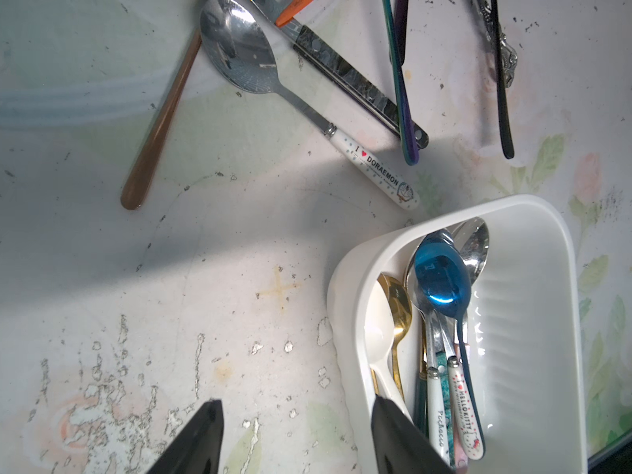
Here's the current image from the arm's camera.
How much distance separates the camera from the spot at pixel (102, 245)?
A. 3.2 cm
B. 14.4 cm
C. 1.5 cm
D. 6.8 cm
B
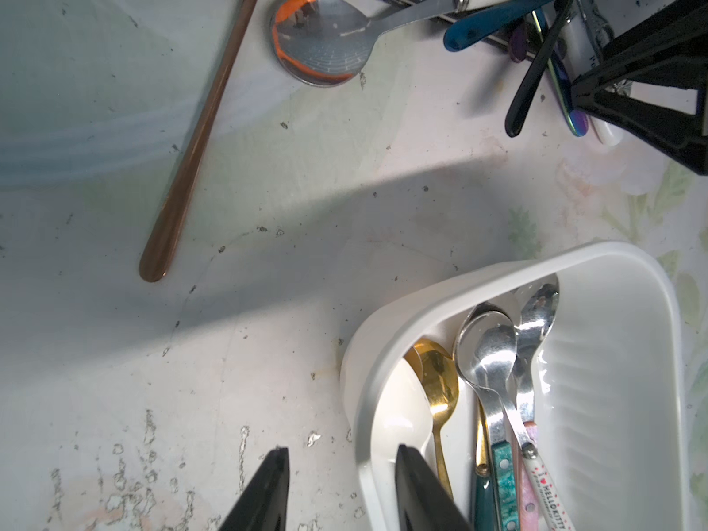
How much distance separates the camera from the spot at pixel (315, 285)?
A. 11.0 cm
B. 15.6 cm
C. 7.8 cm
B
